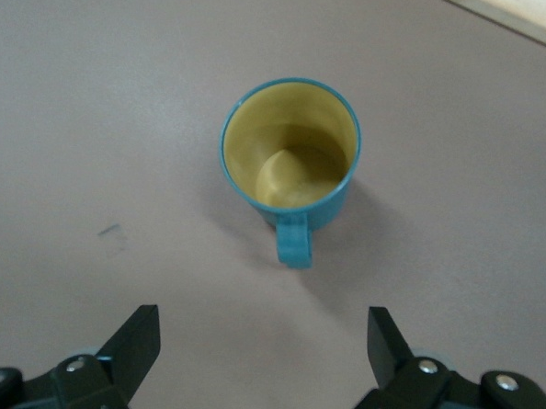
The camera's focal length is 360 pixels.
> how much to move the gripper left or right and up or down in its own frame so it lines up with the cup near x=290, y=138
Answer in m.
0.013 m to the right and 0.095 m up.
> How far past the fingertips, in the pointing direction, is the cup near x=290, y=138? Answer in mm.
131 mm.
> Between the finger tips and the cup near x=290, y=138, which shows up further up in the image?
The cup near x=290, y=138.
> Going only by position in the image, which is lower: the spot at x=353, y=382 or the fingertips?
The spot at x=353, y=382.
